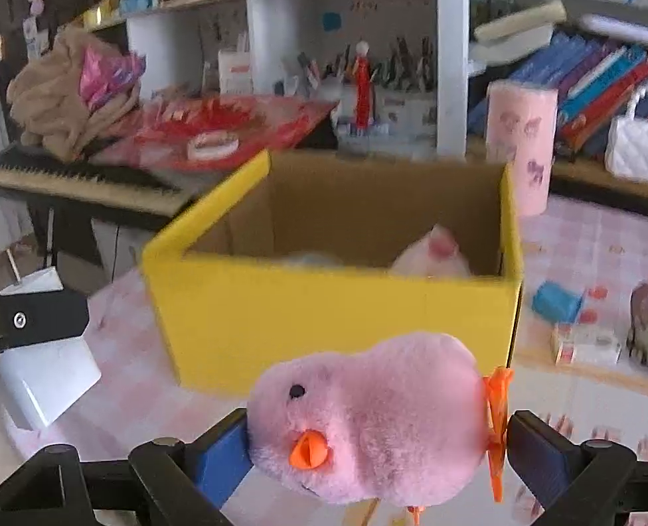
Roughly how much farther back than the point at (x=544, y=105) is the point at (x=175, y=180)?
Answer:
14.3 cm
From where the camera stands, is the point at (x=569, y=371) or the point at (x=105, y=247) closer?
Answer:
the point at (x=569, y=371)
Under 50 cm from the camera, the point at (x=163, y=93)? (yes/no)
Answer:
no
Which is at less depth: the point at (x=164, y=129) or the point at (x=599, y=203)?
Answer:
the point at (x=599, y=203)
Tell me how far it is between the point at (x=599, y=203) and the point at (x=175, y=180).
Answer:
60.9 cm
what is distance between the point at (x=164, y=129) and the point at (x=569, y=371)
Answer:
77.5 cm
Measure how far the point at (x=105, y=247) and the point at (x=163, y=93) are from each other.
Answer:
61.9 cm
